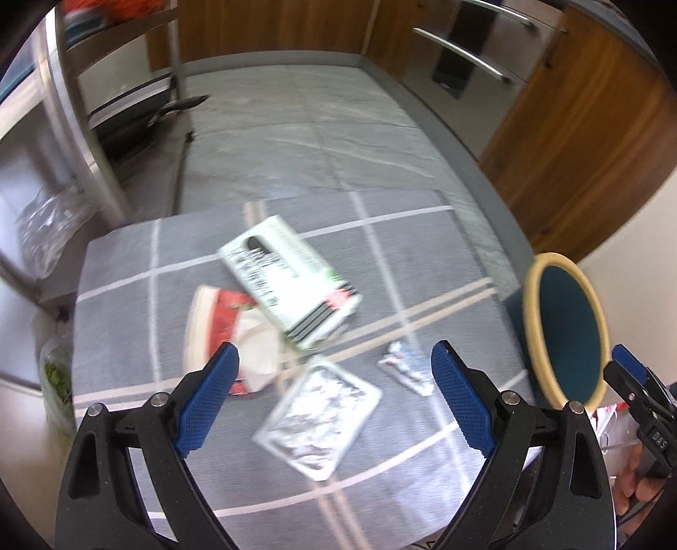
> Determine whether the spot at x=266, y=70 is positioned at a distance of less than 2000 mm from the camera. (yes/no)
Yes
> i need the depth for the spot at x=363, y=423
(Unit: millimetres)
199 mm
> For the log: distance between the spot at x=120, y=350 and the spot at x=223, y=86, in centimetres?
121.6 cm
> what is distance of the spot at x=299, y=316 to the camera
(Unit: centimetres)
21.8 cm
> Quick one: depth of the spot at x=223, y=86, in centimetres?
87.3 cm
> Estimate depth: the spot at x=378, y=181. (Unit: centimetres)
68.2 cm
